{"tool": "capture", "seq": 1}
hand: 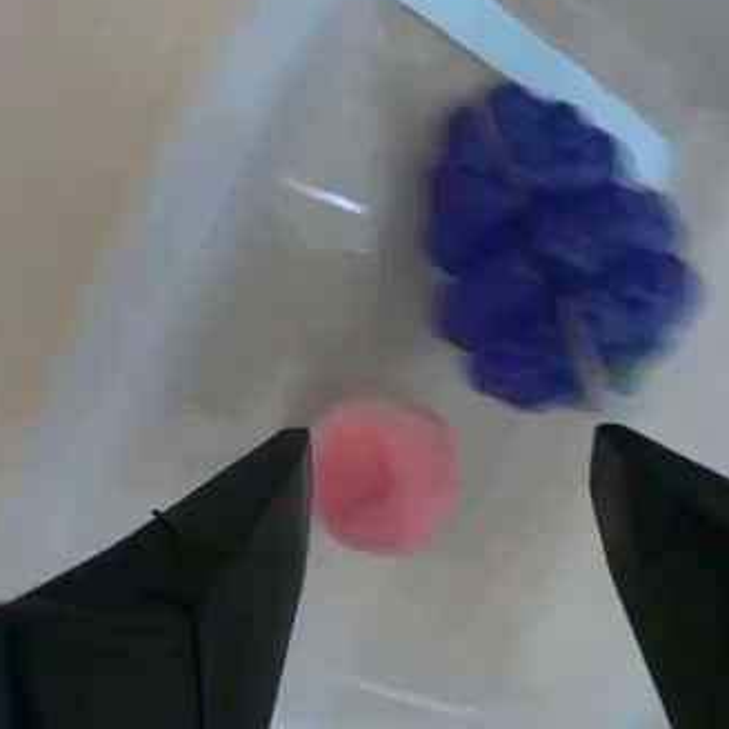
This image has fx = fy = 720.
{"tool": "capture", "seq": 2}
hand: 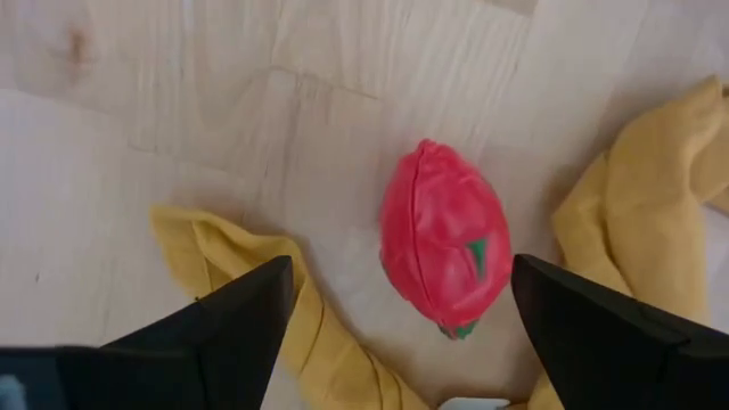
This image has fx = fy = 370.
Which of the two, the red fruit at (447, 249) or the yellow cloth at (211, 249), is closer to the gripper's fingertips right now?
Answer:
The red fruit
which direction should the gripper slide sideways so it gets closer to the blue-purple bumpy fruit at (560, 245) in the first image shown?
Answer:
Right
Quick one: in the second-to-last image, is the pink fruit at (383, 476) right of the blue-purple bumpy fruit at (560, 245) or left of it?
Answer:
Left
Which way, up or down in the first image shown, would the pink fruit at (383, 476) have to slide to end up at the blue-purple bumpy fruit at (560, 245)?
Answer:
Up
